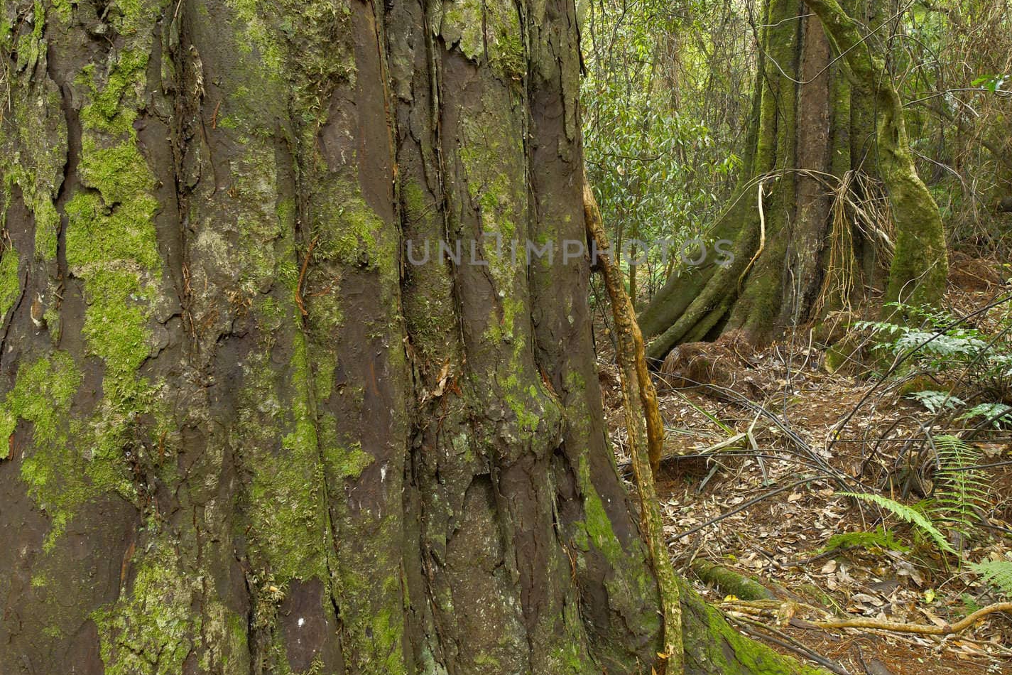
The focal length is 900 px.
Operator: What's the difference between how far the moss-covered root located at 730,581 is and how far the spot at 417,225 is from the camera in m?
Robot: 0.89 m
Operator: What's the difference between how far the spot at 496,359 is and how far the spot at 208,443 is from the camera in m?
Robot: 0.24 m
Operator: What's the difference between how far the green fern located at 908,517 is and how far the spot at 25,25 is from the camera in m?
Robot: 1.20 m
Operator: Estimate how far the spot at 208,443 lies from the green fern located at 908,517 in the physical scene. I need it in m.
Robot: 1.93 m
